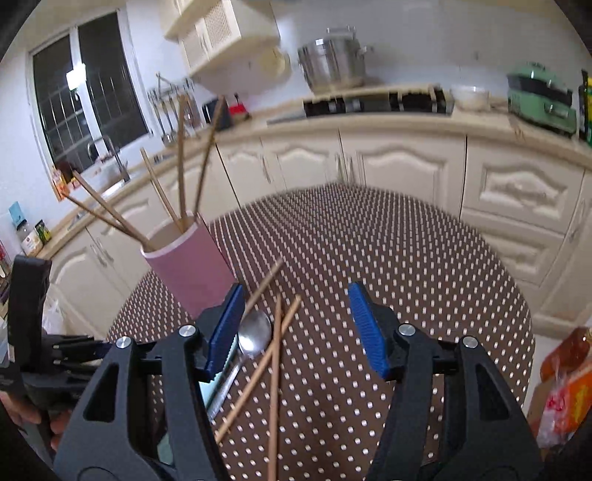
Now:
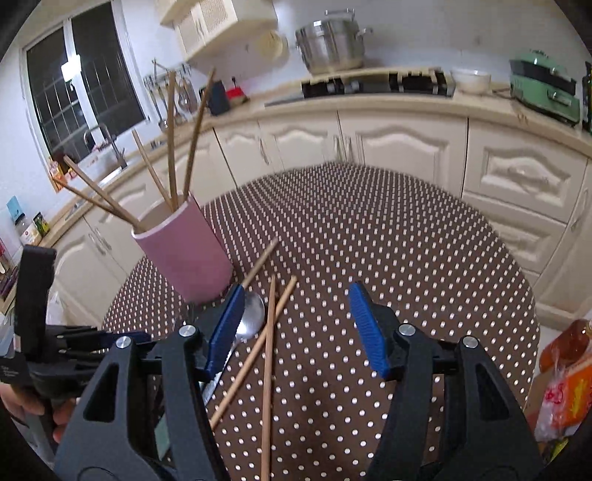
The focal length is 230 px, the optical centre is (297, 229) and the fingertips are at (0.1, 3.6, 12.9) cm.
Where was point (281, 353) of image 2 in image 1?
[287, 368]
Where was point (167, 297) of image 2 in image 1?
[173, 313]
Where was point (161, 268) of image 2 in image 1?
[167, 284]
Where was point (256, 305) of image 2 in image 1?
[263, 323]
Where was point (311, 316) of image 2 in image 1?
[315, 333]
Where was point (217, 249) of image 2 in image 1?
[222, 267]
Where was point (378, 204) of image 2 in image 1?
[379, 225]
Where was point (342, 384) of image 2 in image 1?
[345, 397]
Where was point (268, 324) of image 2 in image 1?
[274, 341]
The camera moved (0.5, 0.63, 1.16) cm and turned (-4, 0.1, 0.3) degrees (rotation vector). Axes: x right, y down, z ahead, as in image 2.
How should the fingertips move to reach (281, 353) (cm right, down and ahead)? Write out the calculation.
In image 1: (287, 368)
Lens distortion: too large to triangulate
Estimated depth ≈ 17.7 cm
Right of the camera ≈ -1.3 cm
Down from the camera ≈ 10.7 cm
Offset = (right, down, depth) − fingertips = (-1.3, 10.7, 17.7) − (0.1, 3.6, 12.9) = (-1.4, 7.1, 4.8) cm
Between the fingers? no
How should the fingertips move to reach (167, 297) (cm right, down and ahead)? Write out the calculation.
In image 1: (173, 313)
Lens distortion: too large to triangulate
Estimated depth ≈ 26.1 cm
Right of the camera ≈ -17.3 cm
Down from the camera ≈ 9.1 cm
Offset = (right, down, depth) − fingertips = (-17.3, 9.1, 26.1) − (0.1, 3.6, 12.9) = (-17.4, 5.5, 13.2) cm
Between the fingers? no
